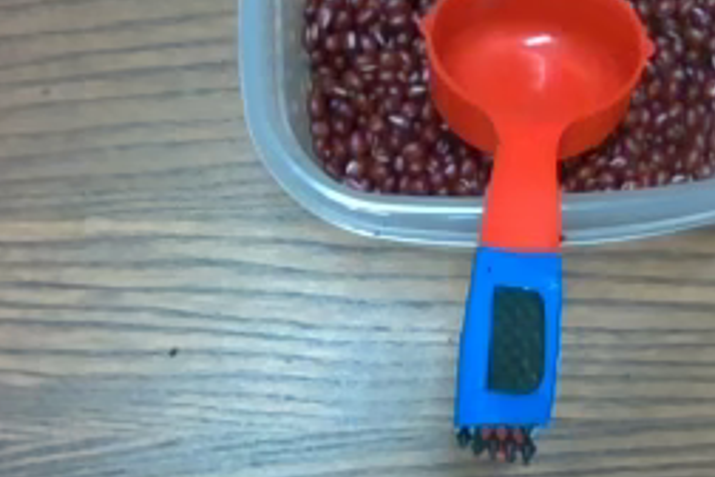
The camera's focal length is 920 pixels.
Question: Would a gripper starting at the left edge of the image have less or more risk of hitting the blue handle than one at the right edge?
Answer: less

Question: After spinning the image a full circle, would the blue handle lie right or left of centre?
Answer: right

